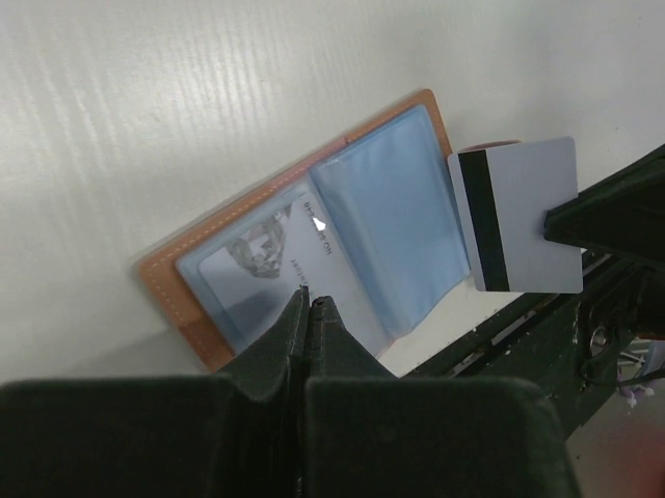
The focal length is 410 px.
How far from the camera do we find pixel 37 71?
11.9cm

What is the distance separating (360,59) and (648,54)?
31.5cm

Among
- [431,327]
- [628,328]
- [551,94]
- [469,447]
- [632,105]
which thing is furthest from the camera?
[628,328]

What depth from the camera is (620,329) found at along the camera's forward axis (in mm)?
362

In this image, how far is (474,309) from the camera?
0.25 meters

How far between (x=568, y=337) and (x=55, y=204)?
0.35 m

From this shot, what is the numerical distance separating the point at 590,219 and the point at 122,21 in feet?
0.65

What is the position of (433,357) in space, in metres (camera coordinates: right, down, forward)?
(0.059, 0.062, 0.242)

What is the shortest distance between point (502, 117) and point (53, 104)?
8.83 inches

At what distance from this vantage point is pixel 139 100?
0.440 feet

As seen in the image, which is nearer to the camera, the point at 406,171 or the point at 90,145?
the point at 90,145

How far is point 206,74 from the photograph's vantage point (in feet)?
0.48

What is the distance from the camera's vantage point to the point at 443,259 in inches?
8.51

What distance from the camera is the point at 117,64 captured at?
129 mm

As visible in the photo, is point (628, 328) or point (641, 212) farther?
point (628, 328)

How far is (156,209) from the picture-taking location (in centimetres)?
14.1

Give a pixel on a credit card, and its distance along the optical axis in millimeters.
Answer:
(516,215), 198 millimeters

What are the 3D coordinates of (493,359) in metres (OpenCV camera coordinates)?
(0.108, 0.072, 0.276)

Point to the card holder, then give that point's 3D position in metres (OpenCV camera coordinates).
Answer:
(386, 218), at (0.023, -0.016, 0.188)
